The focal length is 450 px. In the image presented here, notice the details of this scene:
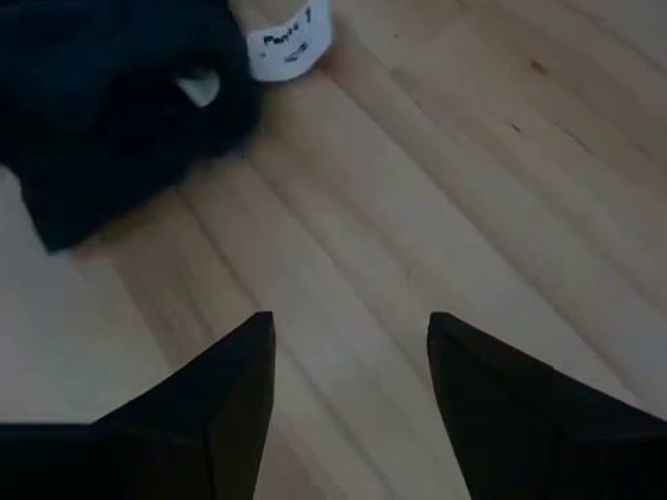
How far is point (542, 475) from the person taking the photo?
2.53 inches

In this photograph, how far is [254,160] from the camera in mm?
217

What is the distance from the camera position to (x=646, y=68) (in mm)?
183

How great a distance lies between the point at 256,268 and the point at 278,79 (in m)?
0.10

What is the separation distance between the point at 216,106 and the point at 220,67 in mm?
18

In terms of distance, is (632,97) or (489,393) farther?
(632,97)

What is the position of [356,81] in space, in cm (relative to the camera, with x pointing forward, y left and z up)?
(21.3, -1.0, 7.9)

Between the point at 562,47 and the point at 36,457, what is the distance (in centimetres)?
22.3

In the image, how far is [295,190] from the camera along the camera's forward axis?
0.683 ft

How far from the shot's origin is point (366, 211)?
7.79 inches

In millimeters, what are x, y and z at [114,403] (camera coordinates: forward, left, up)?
(207, 103, -72)

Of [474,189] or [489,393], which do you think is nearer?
[489,393]

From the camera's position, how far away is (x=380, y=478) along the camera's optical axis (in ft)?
0.57

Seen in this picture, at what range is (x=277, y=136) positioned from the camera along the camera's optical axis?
0.713 feet

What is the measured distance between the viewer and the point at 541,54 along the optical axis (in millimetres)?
195

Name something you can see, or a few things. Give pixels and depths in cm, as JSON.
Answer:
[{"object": "white label", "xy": [288, 39], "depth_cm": 22.5}]

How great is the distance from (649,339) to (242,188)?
175 mm
